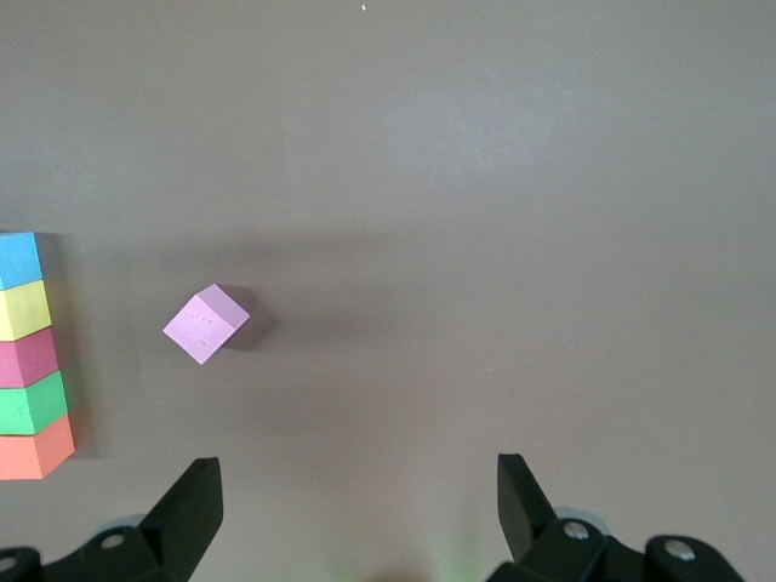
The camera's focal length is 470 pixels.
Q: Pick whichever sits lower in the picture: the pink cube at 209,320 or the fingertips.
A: The fingertips.
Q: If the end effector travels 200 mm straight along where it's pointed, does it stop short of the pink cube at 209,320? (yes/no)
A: Yes.
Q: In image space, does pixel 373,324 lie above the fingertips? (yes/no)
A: Yes.
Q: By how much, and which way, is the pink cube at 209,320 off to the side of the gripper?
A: Left by 193 mm.
